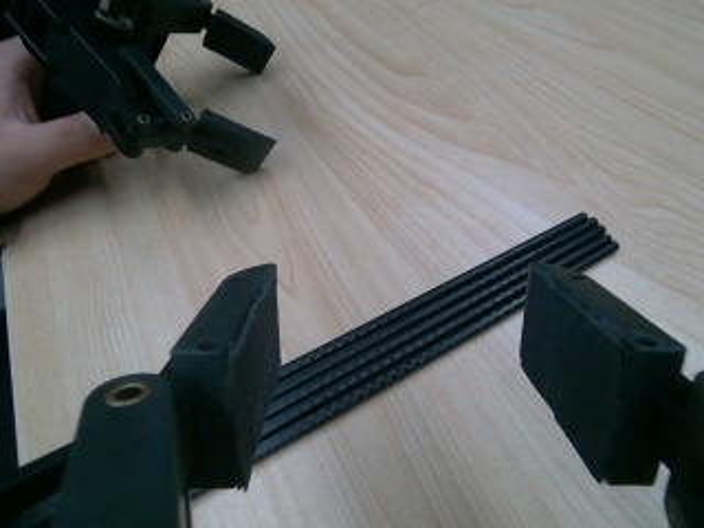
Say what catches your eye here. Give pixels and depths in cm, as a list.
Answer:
- strip (445, 320): 18.9 cm

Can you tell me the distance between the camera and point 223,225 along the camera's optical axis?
24.0 cm

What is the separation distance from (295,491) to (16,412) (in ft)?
0.413

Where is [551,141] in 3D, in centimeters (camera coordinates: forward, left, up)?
(23.9, -10.1, 6.2)

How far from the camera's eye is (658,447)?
70mm

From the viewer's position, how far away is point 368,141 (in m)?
0.260

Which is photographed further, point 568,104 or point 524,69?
point 524,69

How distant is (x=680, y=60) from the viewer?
10.23 inches

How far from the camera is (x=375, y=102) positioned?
10.99 inches

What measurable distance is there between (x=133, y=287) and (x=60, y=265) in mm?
47

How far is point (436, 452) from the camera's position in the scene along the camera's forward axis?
164mm

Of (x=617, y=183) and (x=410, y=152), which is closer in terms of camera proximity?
(x=617, y=183)

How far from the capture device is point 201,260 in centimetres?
22.9

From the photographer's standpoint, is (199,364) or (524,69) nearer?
(199,364)

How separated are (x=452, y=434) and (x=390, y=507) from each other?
32 mm

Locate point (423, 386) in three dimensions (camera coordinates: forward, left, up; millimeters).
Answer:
(178, -27, -46)

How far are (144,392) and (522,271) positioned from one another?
0.165m

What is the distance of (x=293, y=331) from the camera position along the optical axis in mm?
200
